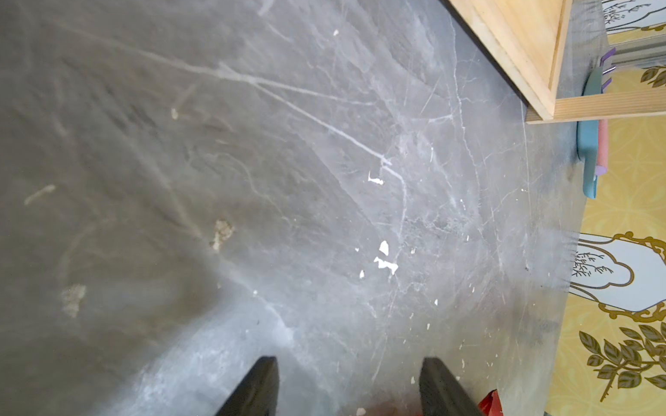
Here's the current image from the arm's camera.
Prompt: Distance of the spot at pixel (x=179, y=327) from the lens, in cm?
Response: The depth is 10.5 cm.

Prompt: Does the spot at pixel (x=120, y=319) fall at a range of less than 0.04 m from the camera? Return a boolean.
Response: false

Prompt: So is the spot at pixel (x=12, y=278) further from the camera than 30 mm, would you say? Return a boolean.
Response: true

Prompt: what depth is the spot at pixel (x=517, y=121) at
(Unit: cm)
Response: 28.2 cm.

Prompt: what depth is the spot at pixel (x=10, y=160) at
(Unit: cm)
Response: It's 7.5 cm away.

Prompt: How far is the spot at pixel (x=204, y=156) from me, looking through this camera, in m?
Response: 0.104 m.

